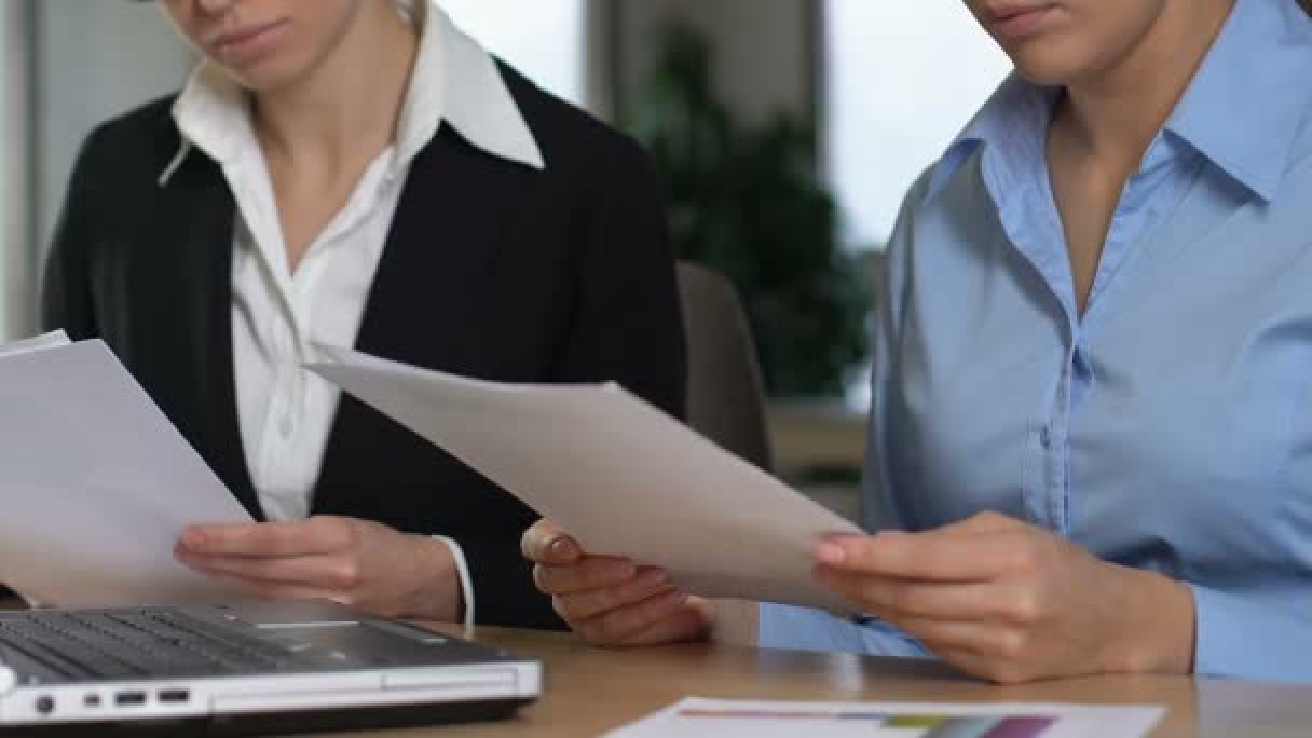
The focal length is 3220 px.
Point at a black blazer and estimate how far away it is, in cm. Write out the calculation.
Pixel: (419, 309)
Edges: (48, 279), (682, 335)
Span in the image = √((682 − 48)² + (335 − 279)²) = 636 px
Real span ≈ 40.6 cm
Distance = focal length × real span / span in the image = 3220 × 40.6 / 636 = 205.6 cm
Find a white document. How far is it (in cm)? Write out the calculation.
Pixel: (611, 477)
Edges: (322, 352), (849, 607)
Span in the image = √((849 − 322)² + (607 − 352)²) = 585 px
Real span ≈ 26.2 cm
Distance = focal length × real span / span in the image = 3220 × 26.2 / 585 = 144.2 cm
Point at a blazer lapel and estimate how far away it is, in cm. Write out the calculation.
Pixel: (428, 290)
Edges: (333, 510), (480, 152)
Span in the image = √((480 − 333)² + (510 − 152)²) = 387 px
Real span ≈ 24.5 cm
Distance = focal length × real span / span in the image = 3220 × 24.5 / 387 = 203.9 cm
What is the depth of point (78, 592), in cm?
172.1
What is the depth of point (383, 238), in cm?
205.3
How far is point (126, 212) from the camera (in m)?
2.139
